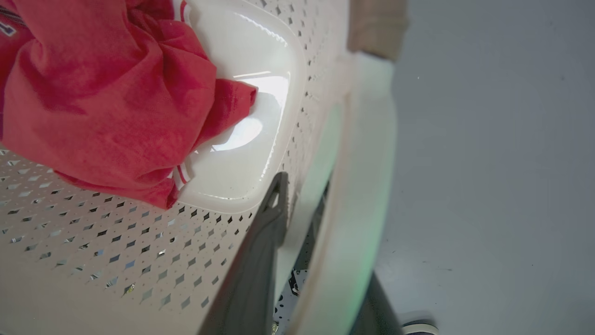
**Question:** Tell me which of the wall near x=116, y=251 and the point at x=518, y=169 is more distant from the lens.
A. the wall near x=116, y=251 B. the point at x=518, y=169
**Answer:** B

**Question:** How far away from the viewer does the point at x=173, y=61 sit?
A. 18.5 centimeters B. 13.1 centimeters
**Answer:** A

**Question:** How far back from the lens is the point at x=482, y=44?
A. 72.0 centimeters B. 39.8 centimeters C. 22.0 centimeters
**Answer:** B

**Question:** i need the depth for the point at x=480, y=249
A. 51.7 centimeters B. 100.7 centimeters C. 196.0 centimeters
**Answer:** A

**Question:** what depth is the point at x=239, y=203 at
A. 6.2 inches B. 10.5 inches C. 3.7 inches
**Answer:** B

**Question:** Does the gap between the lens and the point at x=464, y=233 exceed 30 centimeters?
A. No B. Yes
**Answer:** B

